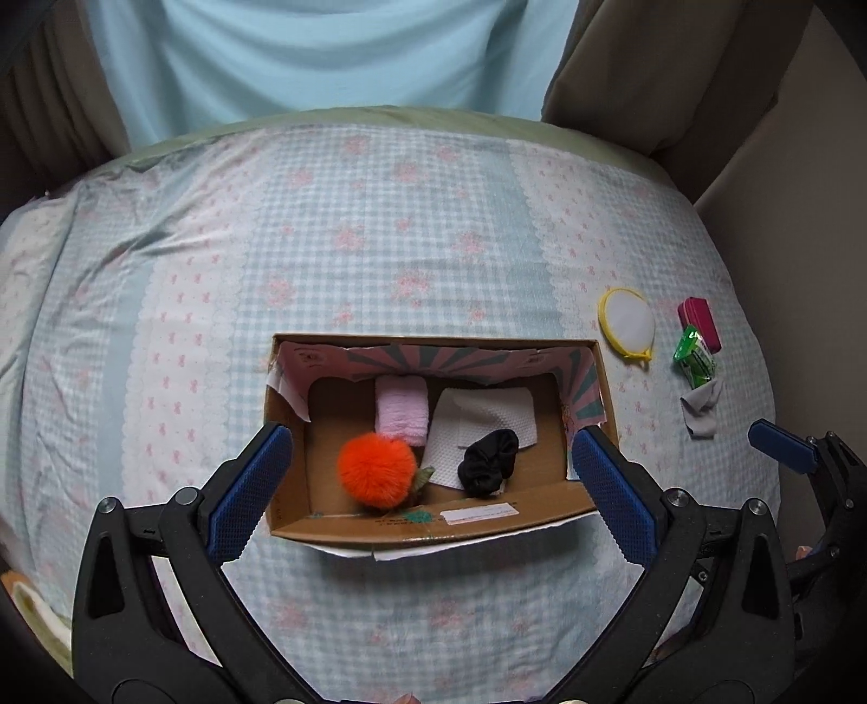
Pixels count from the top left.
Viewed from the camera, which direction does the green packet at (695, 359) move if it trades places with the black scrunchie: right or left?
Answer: left
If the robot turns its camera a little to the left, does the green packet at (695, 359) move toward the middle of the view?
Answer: no
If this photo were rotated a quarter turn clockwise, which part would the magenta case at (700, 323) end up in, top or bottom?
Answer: bottom
